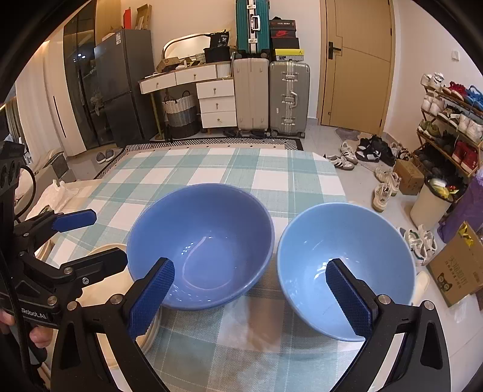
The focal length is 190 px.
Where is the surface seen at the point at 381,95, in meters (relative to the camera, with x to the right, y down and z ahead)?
(1.755, -1.506, 1.636)

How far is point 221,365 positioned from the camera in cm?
17.0

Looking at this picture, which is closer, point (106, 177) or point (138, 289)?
point (138, 289)

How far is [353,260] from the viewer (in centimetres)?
24.3

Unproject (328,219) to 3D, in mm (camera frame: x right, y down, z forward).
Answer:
(112, 16, 246)

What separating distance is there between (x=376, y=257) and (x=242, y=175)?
358 mm

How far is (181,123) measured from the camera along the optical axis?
1.842 metres

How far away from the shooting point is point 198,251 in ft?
0.924

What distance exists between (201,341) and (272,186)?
351 mm

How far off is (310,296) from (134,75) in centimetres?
247.6

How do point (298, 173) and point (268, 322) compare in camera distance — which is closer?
point (268, 322)

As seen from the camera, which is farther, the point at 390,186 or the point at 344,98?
the point at 344,98

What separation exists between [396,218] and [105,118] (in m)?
3.465

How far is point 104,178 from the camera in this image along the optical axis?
512 mm

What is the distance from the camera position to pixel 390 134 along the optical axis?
1.887 m

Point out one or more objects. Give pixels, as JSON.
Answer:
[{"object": "light bowl", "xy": [348, 262]}]

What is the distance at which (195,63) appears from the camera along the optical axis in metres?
1.410

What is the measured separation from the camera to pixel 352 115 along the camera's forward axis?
1.958 metres
